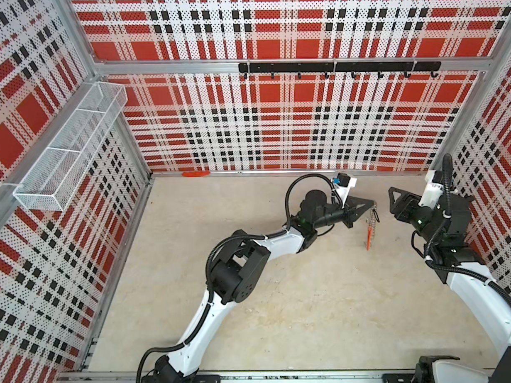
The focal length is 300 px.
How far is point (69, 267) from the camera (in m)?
0.829
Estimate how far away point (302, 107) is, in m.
1.075
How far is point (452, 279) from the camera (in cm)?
57.3
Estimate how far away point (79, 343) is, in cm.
86.4
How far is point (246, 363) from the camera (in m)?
0.800
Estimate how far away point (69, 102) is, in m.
0.830
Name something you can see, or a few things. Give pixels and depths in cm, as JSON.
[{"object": "white wire mesh basket", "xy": [52, 181], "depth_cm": 70.3}, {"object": "black hook rail", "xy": [353, 67], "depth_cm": 90.8}]
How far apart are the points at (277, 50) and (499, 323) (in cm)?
84.9
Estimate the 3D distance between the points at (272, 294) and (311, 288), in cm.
11.8
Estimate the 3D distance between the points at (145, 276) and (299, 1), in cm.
90.0
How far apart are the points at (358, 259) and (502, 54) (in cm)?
73.5
